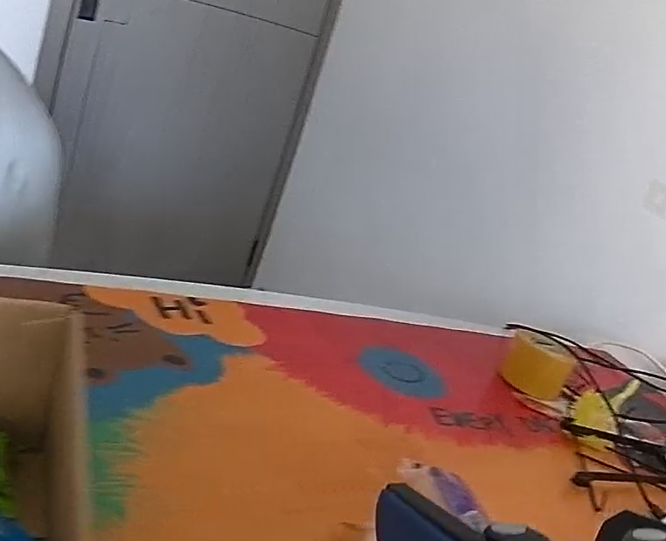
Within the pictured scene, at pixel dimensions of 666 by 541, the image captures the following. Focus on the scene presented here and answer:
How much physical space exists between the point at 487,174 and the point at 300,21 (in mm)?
963

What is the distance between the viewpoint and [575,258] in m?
1.160

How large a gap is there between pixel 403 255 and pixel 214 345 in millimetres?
1107

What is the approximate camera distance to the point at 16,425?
319 millimetres

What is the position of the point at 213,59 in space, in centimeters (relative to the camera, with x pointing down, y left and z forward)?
(-66.6, 34.7, 195.2)

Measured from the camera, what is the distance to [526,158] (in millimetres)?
1297

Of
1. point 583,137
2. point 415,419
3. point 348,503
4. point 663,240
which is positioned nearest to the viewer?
point 348,503

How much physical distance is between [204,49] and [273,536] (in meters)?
1.812

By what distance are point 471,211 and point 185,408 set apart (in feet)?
3.567

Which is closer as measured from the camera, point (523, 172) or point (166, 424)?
point (166, 424)

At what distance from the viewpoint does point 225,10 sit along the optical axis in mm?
1901

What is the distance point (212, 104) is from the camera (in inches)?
79.23

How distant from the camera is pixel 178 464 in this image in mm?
389

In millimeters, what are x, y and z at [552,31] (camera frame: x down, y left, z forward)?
(-496, -477, 1250)

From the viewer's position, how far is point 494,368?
734mm

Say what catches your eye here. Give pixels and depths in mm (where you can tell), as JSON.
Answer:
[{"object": "grey door", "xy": [214, 14], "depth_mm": 1892}, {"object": "open cardboard box", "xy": [66, 453]}]

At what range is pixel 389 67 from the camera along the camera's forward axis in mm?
1760

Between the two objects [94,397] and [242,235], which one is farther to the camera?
[242,235]
